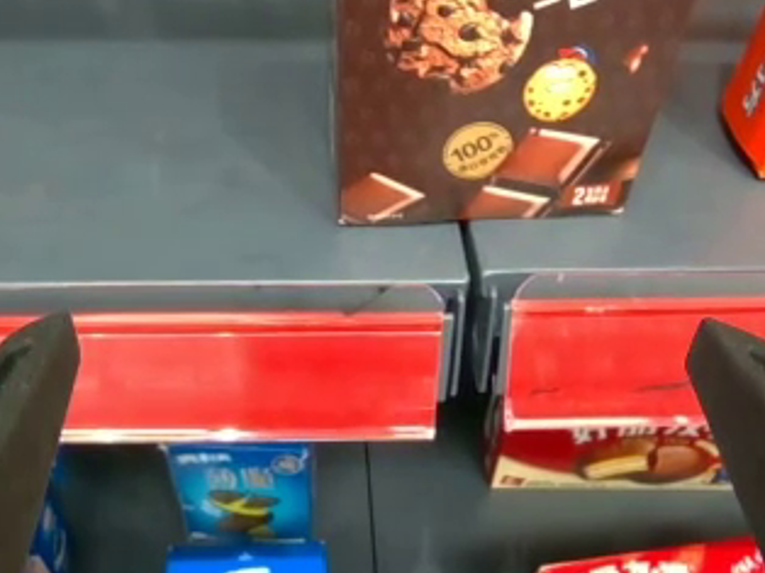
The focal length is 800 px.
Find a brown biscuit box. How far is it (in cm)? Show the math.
Position in the image: (507, 23)
Endpoints: (337, 75), (668, 75)
Size in the image = 668 - 337 = 331 px
True size ~ 8.3 cm
Distance from the camera = focal length * true size / size in the image = 800 * 8.3 / 331 = 20.1 cm
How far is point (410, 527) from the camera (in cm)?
57.3
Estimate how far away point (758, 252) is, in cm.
21.9
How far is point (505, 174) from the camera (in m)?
0.217
